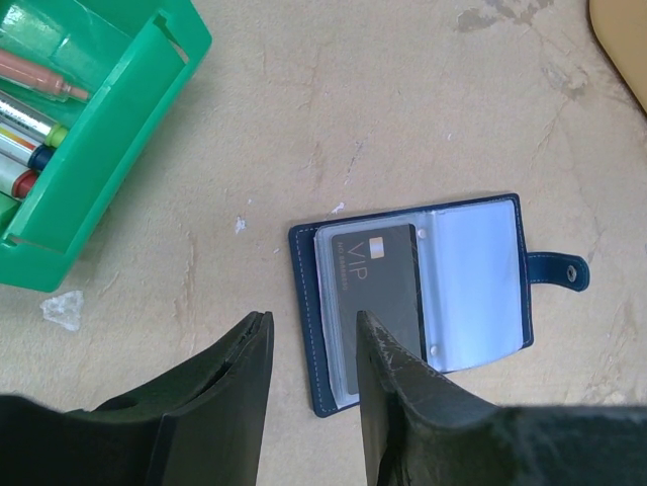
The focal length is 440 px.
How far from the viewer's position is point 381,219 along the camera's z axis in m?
0.235

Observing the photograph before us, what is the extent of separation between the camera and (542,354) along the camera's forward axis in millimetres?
298

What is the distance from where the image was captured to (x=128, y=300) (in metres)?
0.199

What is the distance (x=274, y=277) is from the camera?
225 mm

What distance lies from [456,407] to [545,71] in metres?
0.297

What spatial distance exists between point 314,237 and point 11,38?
0.497 feet

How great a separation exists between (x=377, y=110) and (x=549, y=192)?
142 millimetres

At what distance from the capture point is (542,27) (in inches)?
11.48

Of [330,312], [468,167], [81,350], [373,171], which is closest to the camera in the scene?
[81,350]

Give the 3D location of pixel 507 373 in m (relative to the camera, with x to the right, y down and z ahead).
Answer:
(0.124, 0.087, 0.287)

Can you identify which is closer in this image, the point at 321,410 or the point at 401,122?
the point at 321,410

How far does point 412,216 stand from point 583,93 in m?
0.180

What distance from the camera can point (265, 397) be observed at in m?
0.128

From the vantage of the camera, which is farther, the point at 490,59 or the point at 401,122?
the point at 490,59

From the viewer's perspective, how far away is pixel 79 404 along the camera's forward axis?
0.192m

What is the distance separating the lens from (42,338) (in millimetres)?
187

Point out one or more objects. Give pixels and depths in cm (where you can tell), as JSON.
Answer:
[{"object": "dark VIP card", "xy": [374, 285], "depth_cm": 23.2}, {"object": "clear sleeve", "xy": [472, 285]}]

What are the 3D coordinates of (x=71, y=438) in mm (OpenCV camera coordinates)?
(-23, 18, 40)
